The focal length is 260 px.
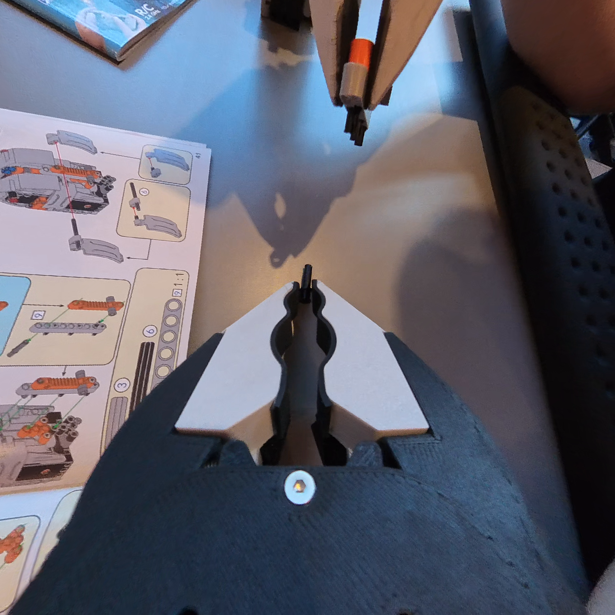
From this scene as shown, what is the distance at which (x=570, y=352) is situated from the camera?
173mm

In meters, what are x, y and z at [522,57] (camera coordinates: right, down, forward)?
(0.191, -0.222, 0.229)

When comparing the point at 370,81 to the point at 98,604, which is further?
the point at 370,81

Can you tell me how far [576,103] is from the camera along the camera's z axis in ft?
0.772

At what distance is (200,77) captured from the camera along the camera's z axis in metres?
0.177

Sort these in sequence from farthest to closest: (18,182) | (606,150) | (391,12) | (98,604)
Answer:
1. (606,150)
2. (18,182)
3. (391,12)
4. (98,604)

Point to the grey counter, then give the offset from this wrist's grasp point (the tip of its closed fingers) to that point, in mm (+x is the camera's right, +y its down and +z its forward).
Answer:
(382, 207), offset (56, -59, 36)

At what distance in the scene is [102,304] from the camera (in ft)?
0.404

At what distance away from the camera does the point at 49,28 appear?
15.8cm

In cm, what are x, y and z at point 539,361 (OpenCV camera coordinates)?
(16.9, 3.9, 18.8)

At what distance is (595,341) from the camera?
6.83 inches

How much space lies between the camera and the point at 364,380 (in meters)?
0.077

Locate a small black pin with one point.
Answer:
(305,283)

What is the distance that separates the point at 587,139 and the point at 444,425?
2.391 metres

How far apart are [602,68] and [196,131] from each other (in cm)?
31.7

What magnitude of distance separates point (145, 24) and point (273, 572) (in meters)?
0.282

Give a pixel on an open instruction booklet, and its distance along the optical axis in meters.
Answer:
(99, 266), 0.129 meters

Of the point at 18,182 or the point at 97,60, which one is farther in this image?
the point at 97,60

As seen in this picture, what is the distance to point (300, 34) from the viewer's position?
0.213 m

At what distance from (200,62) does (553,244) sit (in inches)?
11.23
